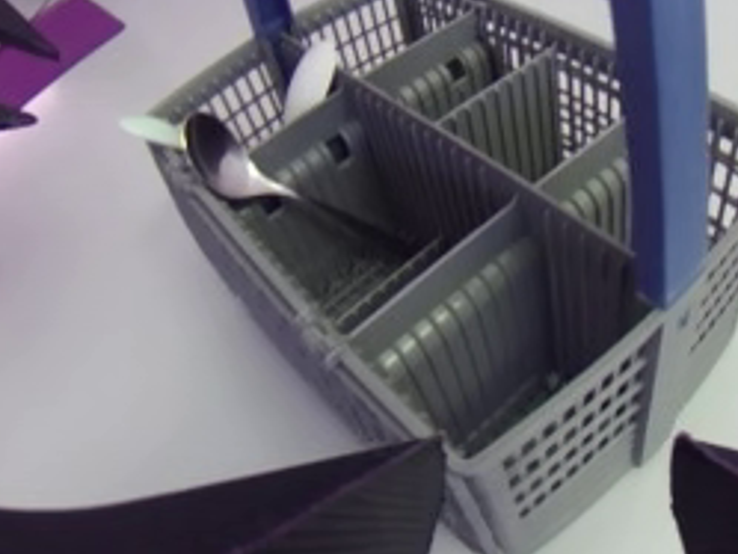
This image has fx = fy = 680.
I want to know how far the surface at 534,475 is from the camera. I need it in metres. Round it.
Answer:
~0.17m
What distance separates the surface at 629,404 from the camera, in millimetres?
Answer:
~191mm
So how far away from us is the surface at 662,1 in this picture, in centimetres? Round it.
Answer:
~10cm
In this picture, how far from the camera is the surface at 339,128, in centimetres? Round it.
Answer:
~28cm
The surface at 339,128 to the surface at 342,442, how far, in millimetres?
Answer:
~135mm
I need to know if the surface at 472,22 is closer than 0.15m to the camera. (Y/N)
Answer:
N
